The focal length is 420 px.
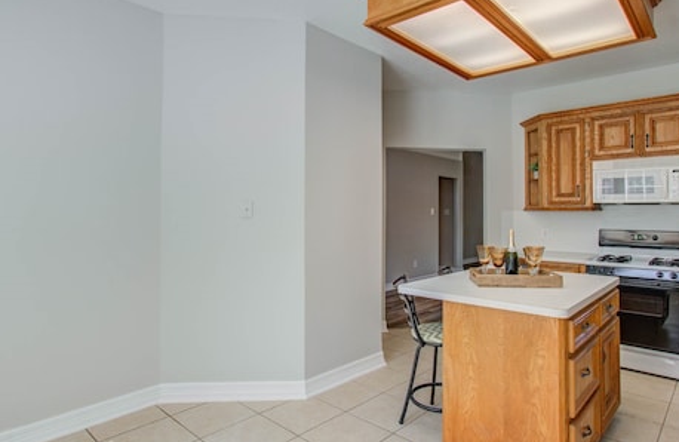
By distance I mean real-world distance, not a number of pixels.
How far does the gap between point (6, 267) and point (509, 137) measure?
14.5 feet

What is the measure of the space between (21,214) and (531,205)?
4.08 m

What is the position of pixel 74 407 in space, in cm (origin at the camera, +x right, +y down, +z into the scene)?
(-153, 108, 264)

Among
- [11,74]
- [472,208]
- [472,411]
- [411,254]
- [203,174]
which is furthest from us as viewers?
[472,208]

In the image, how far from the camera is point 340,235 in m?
3.26

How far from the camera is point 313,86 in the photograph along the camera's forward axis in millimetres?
3030

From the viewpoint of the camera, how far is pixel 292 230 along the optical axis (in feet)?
9.83

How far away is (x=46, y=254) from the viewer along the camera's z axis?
2.52 meters

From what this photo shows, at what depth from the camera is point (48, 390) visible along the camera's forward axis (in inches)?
100

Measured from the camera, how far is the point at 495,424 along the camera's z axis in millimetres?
1935

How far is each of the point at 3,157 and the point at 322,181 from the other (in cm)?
182

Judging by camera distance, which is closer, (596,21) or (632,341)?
(596,21)

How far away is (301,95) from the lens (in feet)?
9.75

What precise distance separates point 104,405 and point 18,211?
1.26 metres

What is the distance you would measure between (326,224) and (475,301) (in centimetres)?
145

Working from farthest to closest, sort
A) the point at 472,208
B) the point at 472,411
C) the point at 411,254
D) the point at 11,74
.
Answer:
the point at 472,208, the point at 411,254, the point at 11,74, the point at 472,411

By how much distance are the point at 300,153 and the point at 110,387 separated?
190 centimetres

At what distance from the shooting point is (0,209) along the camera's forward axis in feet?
7.78

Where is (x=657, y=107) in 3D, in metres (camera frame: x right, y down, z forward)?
(2.63, -0.94, 3.30)

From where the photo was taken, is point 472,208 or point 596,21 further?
point 472,208

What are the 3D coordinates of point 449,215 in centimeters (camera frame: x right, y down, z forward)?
(225, -12, 841)

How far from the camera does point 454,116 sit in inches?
179

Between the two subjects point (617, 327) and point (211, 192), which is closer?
point (617, 327)
